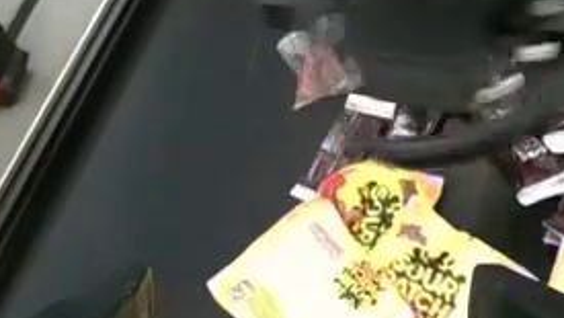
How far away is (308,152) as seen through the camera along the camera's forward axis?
401mm

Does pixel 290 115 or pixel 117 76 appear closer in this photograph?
pixel 290 115

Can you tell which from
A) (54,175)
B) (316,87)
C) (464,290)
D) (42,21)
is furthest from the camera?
(42,21)

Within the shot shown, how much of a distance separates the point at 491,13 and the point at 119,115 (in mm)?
323

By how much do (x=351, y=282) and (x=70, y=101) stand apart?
266mm

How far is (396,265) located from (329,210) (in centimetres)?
4.4

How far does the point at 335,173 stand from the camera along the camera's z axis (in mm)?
357

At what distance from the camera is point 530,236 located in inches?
12.98

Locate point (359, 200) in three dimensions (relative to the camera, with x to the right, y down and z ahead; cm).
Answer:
(4.0, 2.2, 35.1)

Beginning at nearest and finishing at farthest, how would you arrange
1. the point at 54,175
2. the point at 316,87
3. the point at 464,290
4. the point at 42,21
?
the point at 464,290, the point at 316,87, the point at 54,175, the point at 42,21

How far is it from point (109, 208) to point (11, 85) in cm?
153.9

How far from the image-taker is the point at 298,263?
0.335 meters

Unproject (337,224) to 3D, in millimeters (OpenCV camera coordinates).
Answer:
(28, 33, 338)

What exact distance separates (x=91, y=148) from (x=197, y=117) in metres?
0.084

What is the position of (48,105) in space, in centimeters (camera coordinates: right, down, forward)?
(-17.2, -3.9, 48.3)

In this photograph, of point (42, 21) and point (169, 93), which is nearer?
point (169, 93)

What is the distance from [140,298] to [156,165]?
0.348 meters

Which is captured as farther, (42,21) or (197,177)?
(42,21)

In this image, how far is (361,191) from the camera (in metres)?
0.353

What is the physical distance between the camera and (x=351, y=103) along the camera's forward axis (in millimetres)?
401

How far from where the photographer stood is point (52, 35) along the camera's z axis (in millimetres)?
1928

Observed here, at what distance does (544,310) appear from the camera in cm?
8.6

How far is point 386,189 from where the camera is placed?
34.9 centimetres
